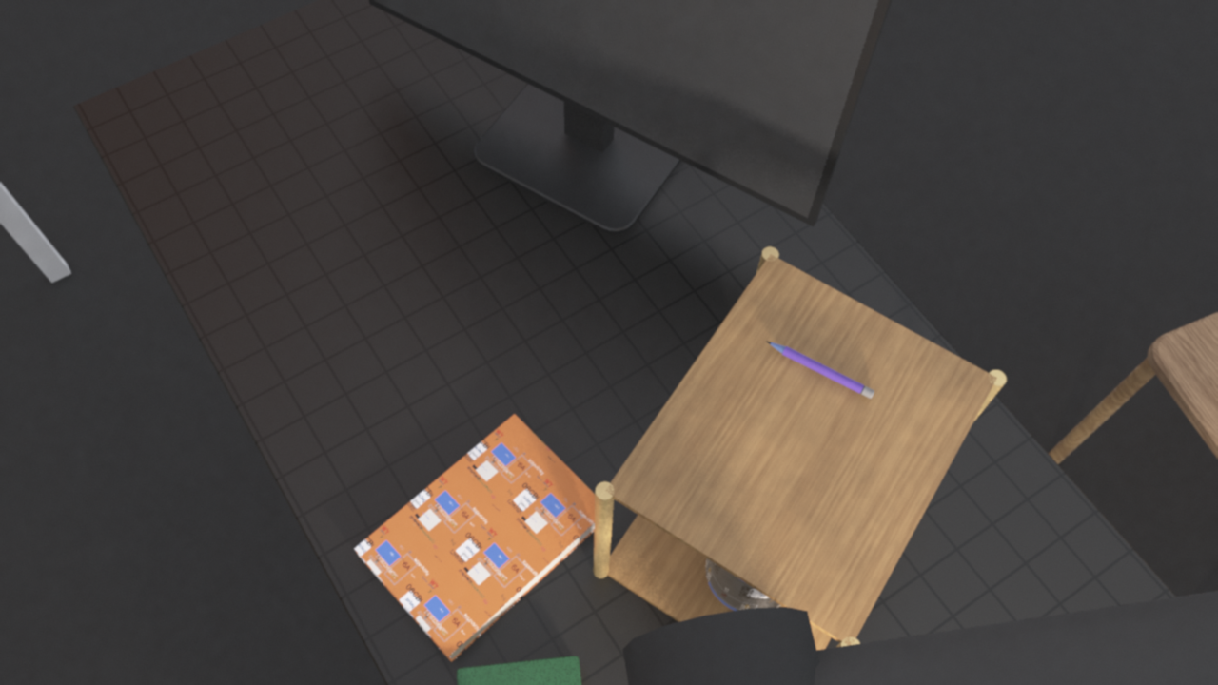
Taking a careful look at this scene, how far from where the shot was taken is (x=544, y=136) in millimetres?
1298

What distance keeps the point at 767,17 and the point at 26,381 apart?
5.986ft

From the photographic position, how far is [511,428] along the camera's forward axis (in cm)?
110.2

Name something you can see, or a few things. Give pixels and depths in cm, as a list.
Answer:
- pen [824,370]: 90.1 cm

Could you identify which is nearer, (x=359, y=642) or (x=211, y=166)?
(x=211, y=166)

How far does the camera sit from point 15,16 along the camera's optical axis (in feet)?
8.571

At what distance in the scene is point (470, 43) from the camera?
1242 millimetres

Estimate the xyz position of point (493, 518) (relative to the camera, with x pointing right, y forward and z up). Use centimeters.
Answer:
(-11.4, 105.7, -17.4)

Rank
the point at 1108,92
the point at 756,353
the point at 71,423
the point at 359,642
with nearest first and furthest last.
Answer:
the point at 756,353, the point at 359,642, the point at 71,423, the point at 1108,92

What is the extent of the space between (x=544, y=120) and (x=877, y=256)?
4.035 feet

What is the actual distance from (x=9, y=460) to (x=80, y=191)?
0.638 m

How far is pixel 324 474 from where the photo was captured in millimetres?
1103

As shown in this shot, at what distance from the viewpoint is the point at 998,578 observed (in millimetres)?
1066

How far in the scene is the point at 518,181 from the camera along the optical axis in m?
1.267

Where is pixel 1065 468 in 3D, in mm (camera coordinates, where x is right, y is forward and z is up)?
(903, 2118, -250)

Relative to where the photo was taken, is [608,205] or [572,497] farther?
[608,205]

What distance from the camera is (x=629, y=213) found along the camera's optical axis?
4.095 ft

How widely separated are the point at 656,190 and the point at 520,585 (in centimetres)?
49.8
